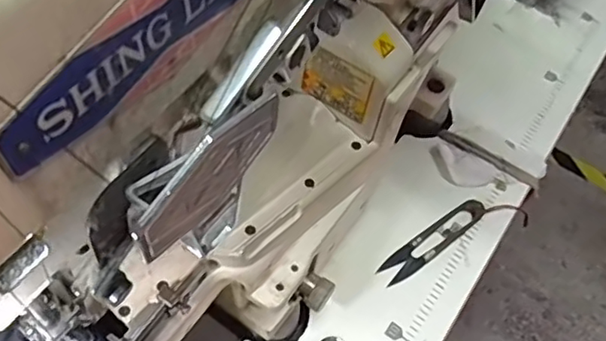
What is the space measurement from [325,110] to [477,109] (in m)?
0.322

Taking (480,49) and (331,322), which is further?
(480,49)

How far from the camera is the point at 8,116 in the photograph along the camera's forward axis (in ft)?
0.414

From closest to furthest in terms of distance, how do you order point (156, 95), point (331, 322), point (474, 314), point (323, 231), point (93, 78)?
point (93, 78), point (156, 95), point (323, 231), point (331, 322), point (474, 314)

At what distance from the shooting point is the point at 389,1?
333 millimetres

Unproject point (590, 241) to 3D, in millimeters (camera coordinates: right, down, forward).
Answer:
(694, 171, 1455)

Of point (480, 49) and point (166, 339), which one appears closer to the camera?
point (166, 339)

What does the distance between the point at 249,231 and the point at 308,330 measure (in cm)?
12.8

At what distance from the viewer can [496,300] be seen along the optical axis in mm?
1336

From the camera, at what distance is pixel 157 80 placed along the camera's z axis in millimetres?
165

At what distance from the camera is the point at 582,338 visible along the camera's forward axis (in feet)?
4.223

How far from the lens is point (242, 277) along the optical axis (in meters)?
0.336

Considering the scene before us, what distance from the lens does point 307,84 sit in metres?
0.359

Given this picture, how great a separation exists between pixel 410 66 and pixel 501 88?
0.313 meters

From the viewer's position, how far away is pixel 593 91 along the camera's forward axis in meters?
1.948

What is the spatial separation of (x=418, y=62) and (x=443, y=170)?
0.619 ft

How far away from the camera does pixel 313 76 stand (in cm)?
35.0

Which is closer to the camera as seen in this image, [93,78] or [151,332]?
[93,78]

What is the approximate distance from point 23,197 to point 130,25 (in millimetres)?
49

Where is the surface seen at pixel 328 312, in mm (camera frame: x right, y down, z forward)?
(18, 101, 429)

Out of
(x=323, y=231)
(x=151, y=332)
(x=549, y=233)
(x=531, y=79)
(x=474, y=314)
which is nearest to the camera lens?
(x=151, y=332)

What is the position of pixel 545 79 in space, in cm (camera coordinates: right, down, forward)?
(24.0, -9.0, 59.6)

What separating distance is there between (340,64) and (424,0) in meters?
0.096
